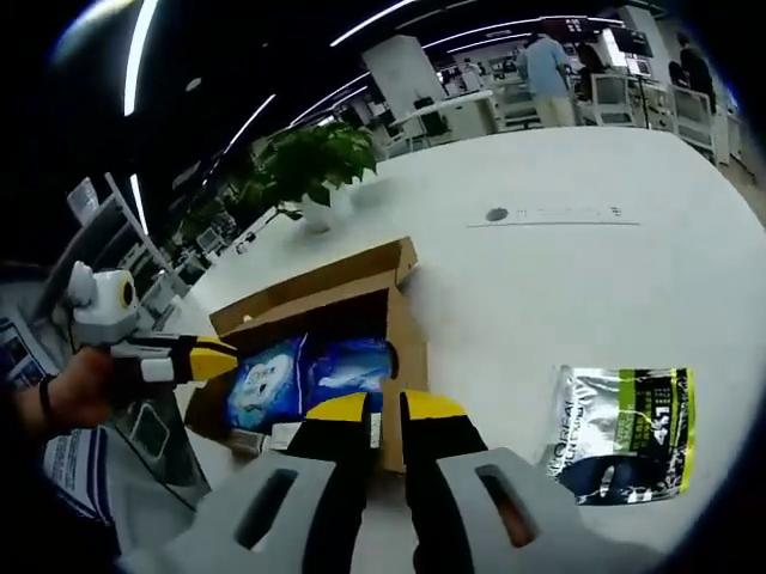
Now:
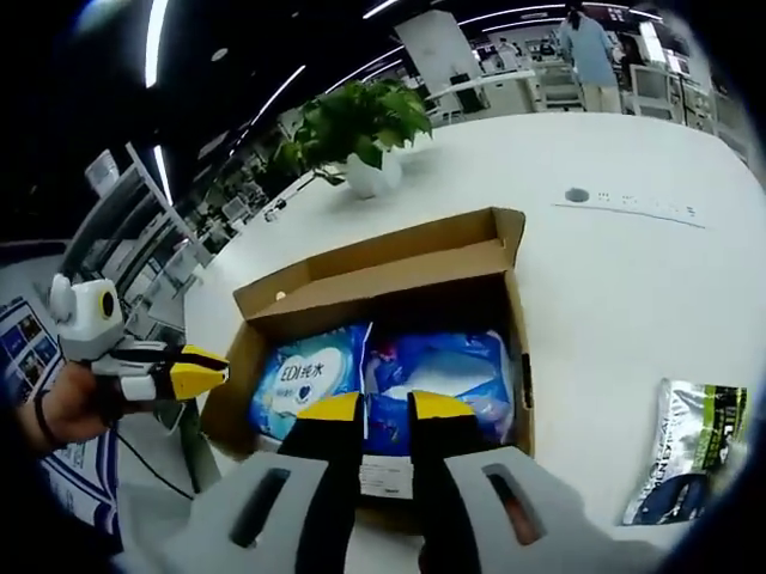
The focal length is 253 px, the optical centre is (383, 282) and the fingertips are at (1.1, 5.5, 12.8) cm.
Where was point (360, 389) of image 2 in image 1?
[298, 382]
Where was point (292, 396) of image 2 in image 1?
[255, 393]
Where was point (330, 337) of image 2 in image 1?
[281, 347]
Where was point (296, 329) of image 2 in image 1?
[256, 342]
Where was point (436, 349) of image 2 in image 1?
[352, 350]
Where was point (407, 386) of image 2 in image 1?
[333, 379]
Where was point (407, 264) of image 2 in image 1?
[342, 288]
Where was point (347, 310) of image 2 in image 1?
[290, 324]
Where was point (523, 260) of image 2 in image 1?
[436, 277]
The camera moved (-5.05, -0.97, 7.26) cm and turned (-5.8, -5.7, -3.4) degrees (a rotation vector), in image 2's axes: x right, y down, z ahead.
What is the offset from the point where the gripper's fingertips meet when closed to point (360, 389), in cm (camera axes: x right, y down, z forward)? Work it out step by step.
In image 1: (298, 382)
Lens distortion: too large to triangulate
Depth ≈ 18.0 cm
Right of the camera ≈ -1.8 cm
Down from the camera ≈ 8.1 cm
From the fingertips = (right, down, depth) - fingertips = (-1.8, 8.1, 18.0) - (1.1, 5.5, 12.8) = (-2.9, 2.6, 5.2) cm
Is that point where the fingertips would close? no
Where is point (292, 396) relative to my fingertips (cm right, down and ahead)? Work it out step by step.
In image 1: (255, 393)
Lens distortion: too large to triangulate
Depth ≈ 21.3 cm
Right of the camera ≈ -8.7 cm
Down from the camera ≈ 10.9 cm
From the fingertips = (right, down, depth) - fingertips = (-8.7, 10.9, 21.3) - (1.1, 5.5, 12.8) = (-9.8, 5.4, 8.5) cm
Is that point where the fingertips would close? no
